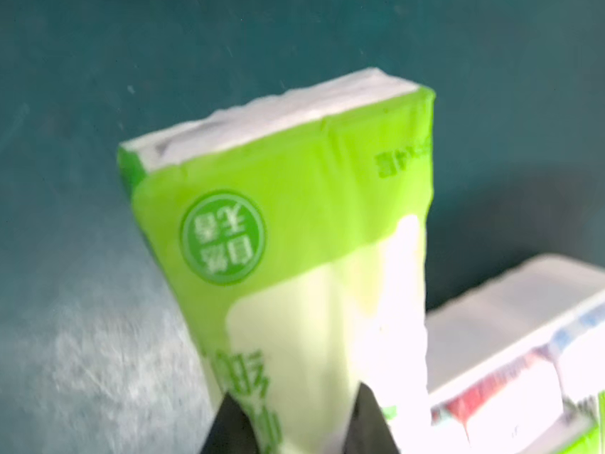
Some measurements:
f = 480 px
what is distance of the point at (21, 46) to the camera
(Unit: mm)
178
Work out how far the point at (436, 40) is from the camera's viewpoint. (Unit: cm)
24.7
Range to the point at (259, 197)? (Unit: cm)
7.1
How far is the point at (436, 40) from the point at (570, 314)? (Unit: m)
0.146
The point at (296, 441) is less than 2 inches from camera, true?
no
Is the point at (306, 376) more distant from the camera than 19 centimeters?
no
